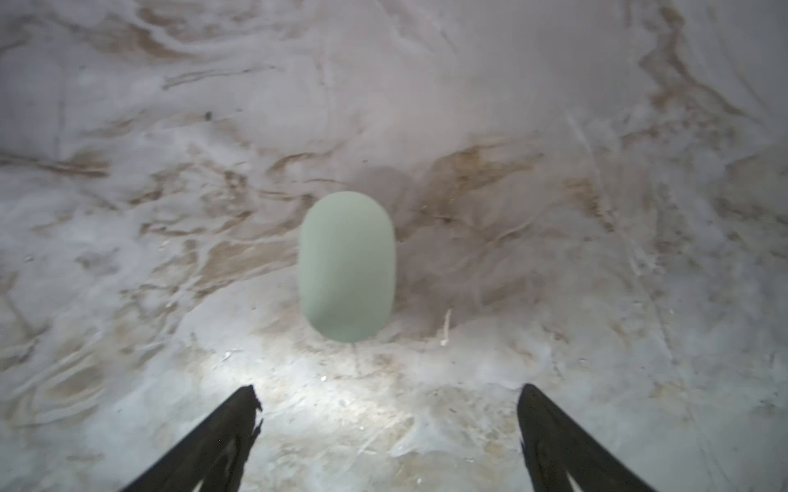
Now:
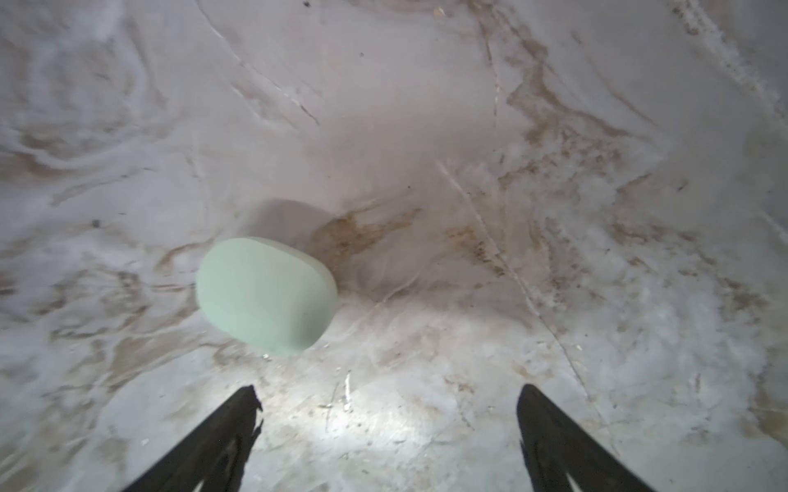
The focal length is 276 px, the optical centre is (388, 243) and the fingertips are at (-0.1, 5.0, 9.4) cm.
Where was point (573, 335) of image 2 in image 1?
[668, 299]
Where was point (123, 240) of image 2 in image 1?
[235, 138]
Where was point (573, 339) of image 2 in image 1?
[667, 302]
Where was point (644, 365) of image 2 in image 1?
[727, 337]
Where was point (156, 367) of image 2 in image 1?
[251, 277]
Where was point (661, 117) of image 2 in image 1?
[775, 103]
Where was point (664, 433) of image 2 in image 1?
[736, 402]
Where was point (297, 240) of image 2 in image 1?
[418, 166]
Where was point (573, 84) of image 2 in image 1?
[702, 58]
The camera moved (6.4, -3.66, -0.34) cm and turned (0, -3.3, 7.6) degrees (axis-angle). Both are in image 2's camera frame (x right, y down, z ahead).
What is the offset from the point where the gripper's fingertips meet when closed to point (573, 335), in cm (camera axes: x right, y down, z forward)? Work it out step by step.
In image 1: (668, 299)
Lens distortion: small
With the camera's turn undone = (668, 299) rotated by (0, 3.3, -7.6) degrees = (708, 262)
Disparity in x = 708 − 573 = 135 px
Pixels from centre = 708 − 388 = 320 px
Depth = (focal length × move right − pixels from centre × move ahead) / disparity = (276 × 6.4 − 320 × (-0.34)) / 135 = (1766.4 − (-108.8)) / 135 = 1875.2 / 135 = 13.9 cm
Right of the camera ≈ 9.4 cm
Down from the camera ≈ 4.3 cm
Offset = (right, down, depth) − fingertips = (9.4, 4.3, 13.9) − (-0.1, 5.0, 9.4) = (9.5, -0.7, 4.5) cm
Would closing now pinch that exact spot? no
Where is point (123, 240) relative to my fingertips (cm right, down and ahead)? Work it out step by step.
In image 1: (235, 138)
Lens distortion: small
With the camera's turn undone = (235, 138) rotated by (0, 3.3, -7.6) degrees = (243, 161)
Disparity in x = 243 − 123 = 120 px
Pixels from centre = 243 − 388 = -145 px
Depth = (focal length × move right − pixels from centre × move ahead) / disparity = (276 × 6.4 − (-145) × (-0.34)) / 120 = (1766.4 − 49.3) / 120 = 1717.1 / 120 = 14.3 cm
Right of the camera = (x − centre x) × depth / focal length = (123 − 388) × 14.3 / 276 = -13.7 cm
Down from the camera = (y − centre y) × depth / focal length = (240 − 243) × 14.3 / 276 = -0.2 cm
Offset = (right, down, depth) − fingertips = (-13.7, -0.2, 14.3) − (-0.1, 5.0, 9.4) = (-13.6, -5.2, 4.9) cm
Would closing now pinch that exact spot? no
